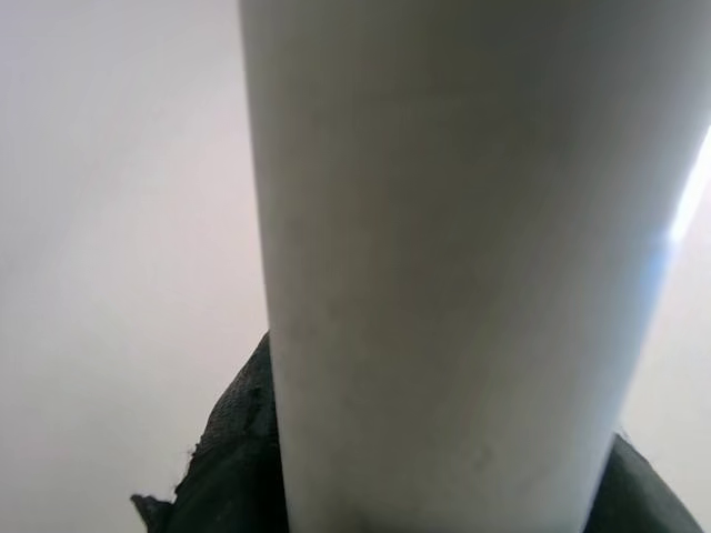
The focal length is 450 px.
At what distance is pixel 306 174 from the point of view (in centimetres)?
6.0

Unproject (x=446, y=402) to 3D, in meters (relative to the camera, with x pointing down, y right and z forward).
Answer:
(0.018, 0.013, 0.060)

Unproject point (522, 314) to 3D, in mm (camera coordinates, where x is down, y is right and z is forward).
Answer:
(6, 22, 56)

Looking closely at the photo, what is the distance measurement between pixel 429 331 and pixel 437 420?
1.3 cm

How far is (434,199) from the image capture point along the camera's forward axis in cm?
5.2

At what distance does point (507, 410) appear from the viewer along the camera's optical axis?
0.198ft

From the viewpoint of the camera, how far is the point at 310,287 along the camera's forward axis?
6.3 cm

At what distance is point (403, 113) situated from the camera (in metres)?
0.051

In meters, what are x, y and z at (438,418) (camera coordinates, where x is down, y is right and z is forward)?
(0.020, 0.012, 0.061)

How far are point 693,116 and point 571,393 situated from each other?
4.1 centimetres

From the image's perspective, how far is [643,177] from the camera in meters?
0.056

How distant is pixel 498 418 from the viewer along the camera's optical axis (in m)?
0.061

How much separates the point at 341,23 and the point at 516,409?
53 mm

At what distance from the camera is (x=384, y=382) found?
0.061 m

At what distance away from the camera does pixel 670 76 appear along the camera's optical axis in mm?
52

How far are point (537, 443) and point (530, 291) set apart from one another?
23 mm
